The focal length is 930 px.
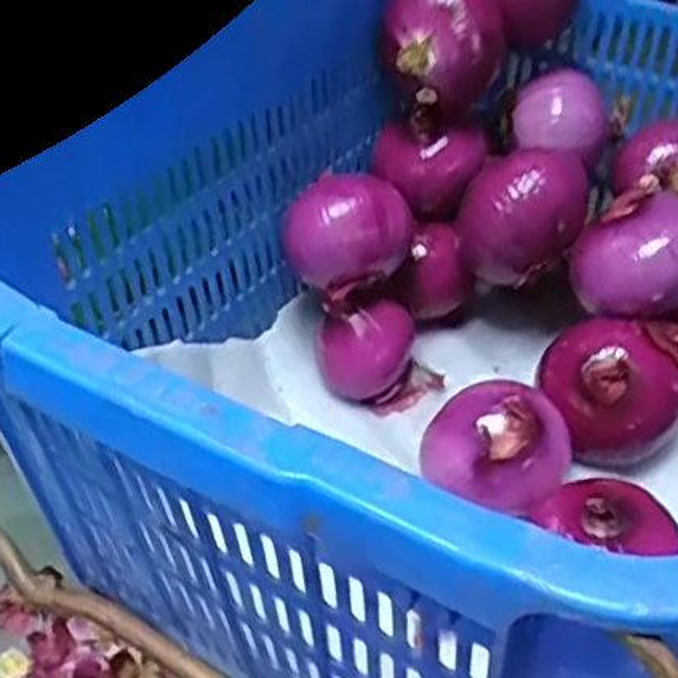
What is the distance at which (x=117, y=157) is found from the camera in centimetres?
53.6

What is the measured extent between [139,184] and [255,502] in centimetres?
31.0

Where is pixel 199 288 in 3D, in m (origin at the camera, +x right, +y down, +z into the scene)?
(-0.095, -0.034, 0.638)

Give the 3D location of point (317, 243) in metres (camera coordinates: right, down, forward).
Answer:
(-0.015, -0.066, 0.651)

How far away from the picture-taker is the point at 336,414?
0.684m

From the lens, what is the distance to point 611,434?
0.606 m

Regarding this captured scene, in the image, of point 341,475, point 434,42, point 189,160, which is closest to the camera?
point 341,475

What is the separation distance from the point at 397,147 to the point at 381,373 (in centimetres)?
18.0

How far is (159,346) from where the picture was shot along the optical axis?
614 mm

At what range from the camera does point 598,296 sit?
2.086 feet

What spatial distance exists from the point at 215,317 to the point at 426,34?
246mm

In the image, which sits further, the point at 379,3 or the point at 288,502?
the point at 379,3

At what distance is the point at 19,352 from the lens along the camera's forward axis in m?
0.336

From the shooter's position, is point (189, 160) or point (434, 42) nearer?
point (189, 160)

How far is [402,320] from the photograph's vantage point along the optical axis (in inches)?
26.54

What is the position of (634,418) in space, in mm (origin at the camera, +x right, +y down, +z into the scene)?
(191, 51, 598)

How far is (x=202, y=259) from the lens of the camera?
63.3cm

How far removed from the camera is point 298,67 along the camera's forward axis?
25.74 inches

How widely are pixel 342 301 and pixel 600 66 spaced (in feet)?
0.966

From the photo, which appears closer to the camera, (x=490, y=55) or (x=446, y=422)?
(x=446, y=422)

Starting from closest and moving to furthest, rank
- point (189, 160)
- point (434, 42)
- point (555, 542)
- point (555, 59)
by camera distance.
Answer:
point (555, 542) → point (189, 160) → point (434, 42) → point (555, 59)

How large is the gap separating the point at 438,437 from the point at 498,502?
0.061m

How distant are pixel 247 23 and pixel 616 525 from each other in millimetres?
382
